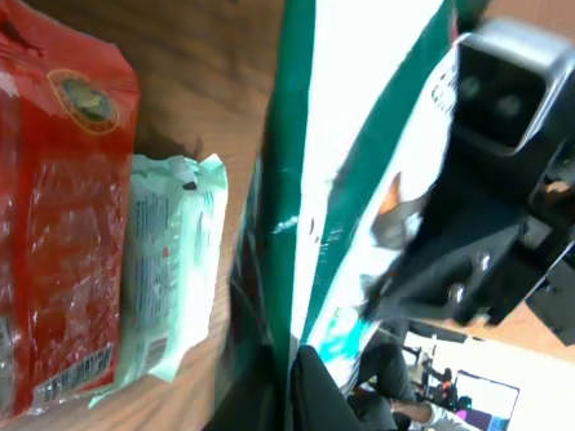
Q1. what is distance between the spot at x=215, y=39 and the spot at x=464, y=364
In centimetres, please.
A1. Somewhere around 284.7 centimetres.

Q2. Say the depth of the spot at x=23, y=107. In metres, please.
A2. Close to 0.128 metres.

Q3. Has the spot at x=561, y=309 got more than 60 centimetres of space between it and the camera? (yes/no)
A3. no

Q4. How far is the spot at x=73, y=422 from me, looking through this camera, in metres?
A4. Close to 0.209 metres.

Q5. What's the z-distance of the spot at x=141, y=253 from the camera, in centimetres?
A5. 19.5 centimetres from the camera.

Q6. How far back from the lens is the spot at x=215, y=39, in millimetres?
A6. It's about 256 millimetres away.

